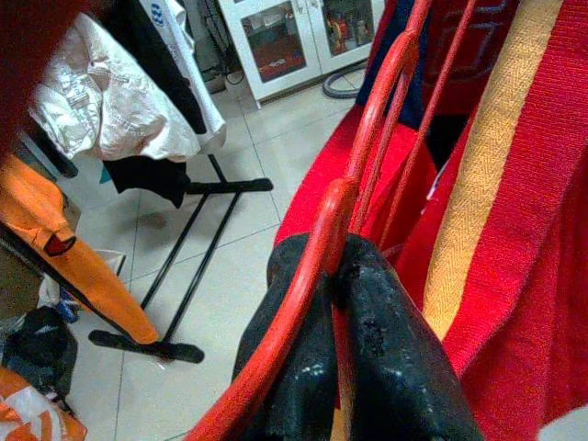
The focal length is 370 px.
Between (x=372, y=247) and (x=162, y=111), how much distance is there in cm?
82.4

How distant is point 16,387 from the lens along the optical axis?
2.698ft

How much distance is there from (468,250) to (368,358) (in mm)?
101

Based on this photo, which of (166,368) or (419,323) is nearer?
(419,323)

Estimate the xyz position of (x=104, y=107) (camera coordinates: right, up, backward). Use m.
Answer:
(-0.397, 0.225, -0.766)

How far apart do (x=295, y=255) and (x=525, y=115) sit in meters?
0.106

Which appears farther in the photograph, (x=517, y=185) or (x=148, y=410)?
(x=148, y=410)

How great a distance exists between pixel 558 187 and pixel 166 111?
2.693ft

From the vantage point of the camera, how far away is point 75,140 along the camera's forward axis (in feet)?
2.547

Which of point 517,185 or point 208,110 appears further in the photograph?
point 208,110

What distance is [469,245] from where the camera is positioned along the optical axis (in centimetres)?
14.4

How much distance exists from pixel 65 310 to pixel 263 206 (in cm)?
73.8

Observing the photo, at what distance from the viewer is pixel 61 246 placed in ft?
2.377

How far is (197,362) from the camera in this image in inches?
36.81

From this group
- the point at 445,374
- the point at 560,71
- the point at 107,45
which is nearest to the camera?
the point at 445,374

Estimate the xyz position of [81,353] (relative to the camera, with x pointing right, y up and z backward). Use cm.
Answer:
(-63.1, -40.5, -108.6)

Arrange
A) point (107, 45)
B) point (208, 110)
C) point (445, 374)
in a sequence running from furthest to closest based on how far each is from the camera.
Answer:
point (208, 110)
point (107, 45)
point (445, 374)

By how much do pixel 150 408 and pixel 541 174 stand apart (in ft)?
3.353

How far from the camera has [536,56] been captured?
0.414ft

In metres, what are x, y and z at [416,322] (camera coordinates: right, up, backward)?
(0.022, -0.019, -0.066)

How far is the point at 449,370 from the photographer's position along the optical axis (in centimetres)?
6.4

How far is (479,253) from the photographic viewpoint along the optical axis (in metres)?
0.143

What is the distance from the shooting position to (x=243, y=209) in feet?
4.075
